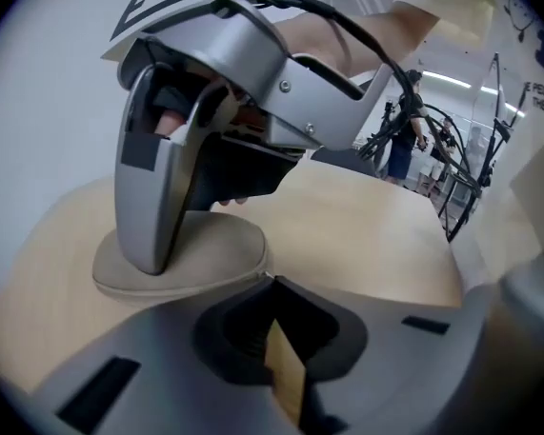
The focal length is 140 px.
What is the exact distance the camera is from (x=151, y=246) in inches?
2.77

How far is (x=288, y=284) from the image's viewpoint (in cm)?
7.6

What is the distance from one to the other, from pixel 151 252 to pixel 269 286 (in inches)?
2.95

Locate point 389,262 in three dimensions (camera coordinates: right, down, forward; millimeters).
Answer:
(147, 58, 148)

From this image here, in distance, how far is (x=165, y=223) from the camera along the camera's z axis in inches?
2.71

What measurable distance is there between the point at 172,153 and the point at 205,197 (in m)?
0.09

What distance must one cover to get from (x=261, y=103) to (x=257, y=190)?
8.5 cm

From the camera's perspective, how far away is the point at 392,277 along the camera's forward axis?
12.9 cm

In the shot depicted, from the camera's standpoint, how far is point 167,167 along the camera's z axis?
0.178ft

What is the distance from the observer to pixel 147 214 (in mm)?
61

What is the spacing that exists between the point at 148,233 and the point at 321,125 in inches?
4.73

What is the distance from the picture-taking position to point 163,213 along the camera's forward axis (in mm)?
64

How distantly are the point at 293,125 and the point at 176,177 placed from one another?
2.79 inches

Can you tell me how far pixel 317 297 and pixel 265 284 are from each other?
0.03 metres

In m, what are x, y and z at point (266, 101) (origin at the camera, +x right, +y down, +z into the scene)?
(-0.003, -0.063, 0.065)

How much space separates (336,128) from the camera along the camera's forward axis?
0.08m

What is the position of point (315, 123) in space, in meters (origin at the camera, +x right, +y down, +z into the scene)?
(0.027, -0.057, 0.075)

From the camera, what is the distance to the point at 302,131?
3.07 inches
